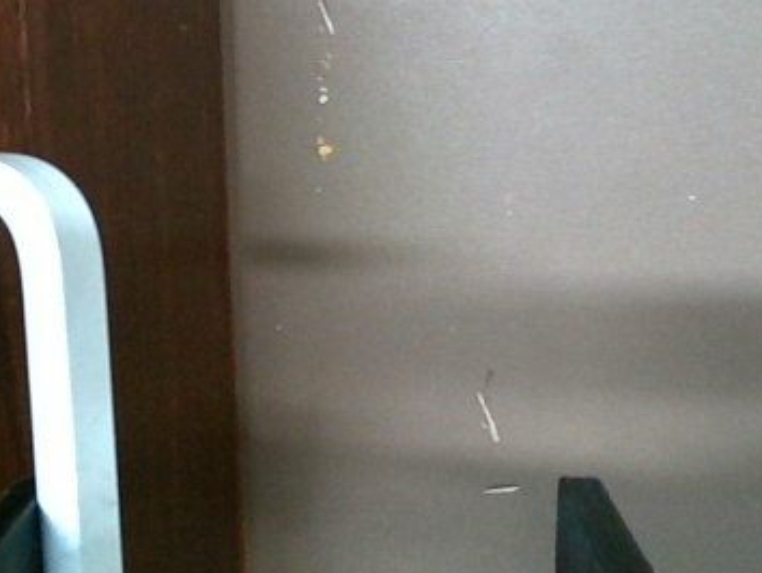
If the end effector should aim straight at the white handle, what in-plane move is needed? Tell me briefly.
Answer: Needs 4.1 centimeters to the left and 6.1 centimeters up to point at the white handle.
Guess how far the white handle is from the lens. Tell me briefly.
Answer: Its depth is about 13.2 centimeters.
